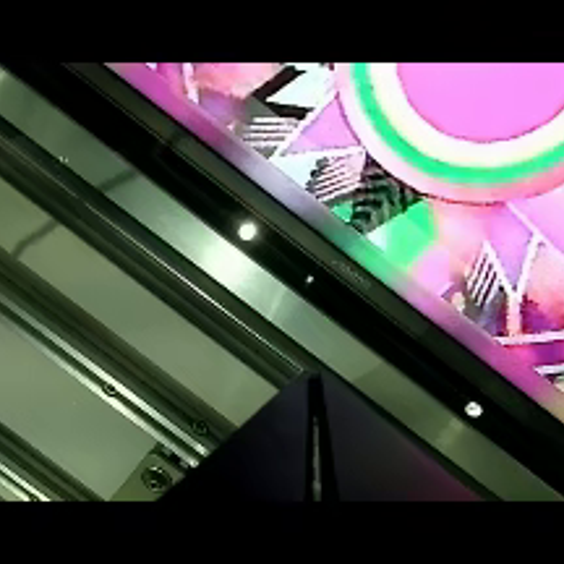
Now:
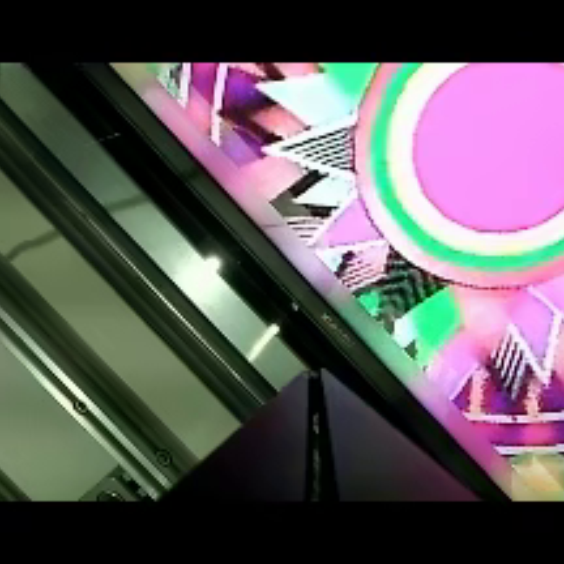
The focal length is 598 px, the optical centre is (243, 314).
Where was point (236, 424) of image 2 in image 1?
[264, 384]
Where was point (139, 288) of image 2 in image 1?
[145, 262]
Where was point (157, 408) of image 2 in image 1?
[185, 380]
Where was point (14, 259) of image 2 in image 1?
[21, 255]
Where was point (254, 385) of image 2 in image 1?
[276, 343]
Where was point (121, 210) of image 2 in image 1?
[114, 187]
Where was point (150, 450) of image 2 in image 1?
[185, 422]
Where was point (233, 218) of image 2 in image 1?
[226, 176]
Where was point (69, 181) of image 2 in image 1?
[58, 168]
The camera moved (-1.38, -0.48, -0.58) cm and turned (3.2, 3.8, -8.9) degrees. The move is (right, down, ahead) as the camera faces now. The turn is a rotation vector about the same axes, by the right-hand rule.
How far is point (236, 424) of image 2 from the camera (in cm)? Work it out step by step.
Match in image 1: (264, 384)
Lens distortion: small
With the camera's turn undone = (264, 384) rotated by (-3.2, -3.8, 8.9) degrees = (211, 417)
Parallax in x = 211 - 236 = -25 px
Pixels from centre = 211 - 243 = -32 px
Depth = (focal length · move right - pixels from centre · move ahead) / parallax = (598 · (-1.38) - (-32) · (-0.58)) / (-25) = (-825.24 - 18.56) / (-25) = -843.8 / (-25) = 33.8 cm
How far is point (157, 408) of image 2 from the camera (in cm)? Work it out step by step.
Match in image 1: (185, 380)
Lens distortion: small
With the camera's turn undone = (185, 380) rotated by (-3.2, -3.8, 8.9) degrees = (132, 402)
Parallax in x = 132 - 157 = -25 px
Pixels from centre = 132 - 243 = -111 px
Depth = (focal length · move right - pixels from centre · move ahead) / parallax = (598 · (-1.38) - (-111) · (-0.58)) / (-25) = (-825.24 - 64.38) / (-25) = -889.62 / (-25) = 35.6 cm
